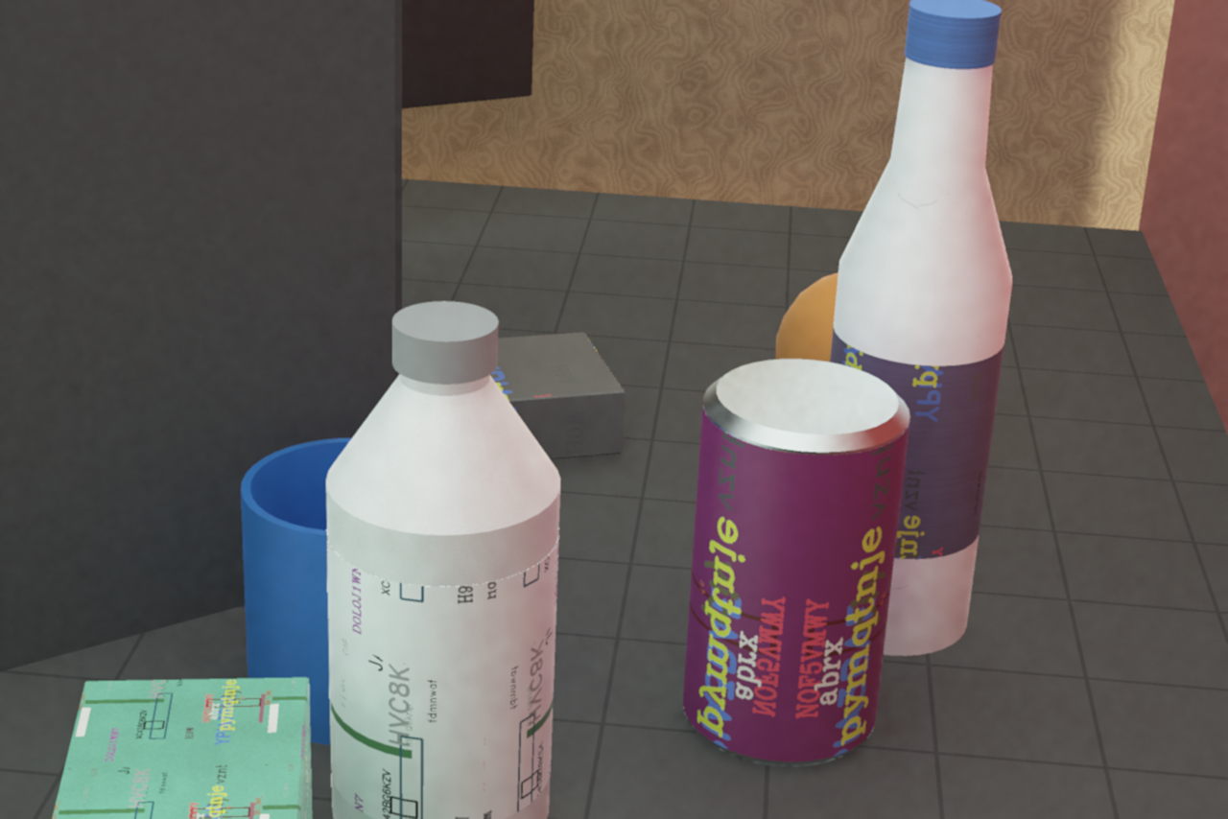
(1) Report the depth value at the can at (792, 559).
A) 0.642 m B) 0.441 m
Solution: A
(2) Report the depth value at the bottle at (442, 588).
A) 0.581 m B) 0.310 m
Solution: A
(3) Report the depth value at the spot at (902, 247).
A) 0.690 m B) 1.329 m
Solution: A
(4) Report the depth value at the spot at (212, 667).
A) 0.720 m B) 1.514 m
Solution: A
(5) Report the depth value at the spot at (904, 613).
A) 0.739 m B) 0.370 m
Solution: A
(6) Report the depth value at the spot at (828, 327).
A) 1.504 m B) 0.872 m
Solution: B
